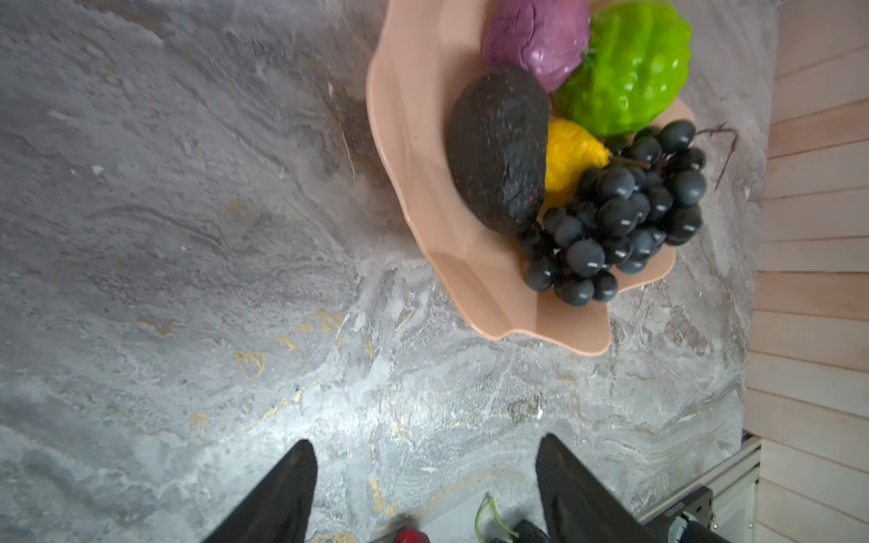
If this photo were printed as a transparency, would the bumpy green fruit seen at [629, 78] appear on the right or left when viewed face-up? right
If a perception system reported the avocado's side relative to the gripper in the camera view with left and right swapped by a bug, which side would it report, right or left? left
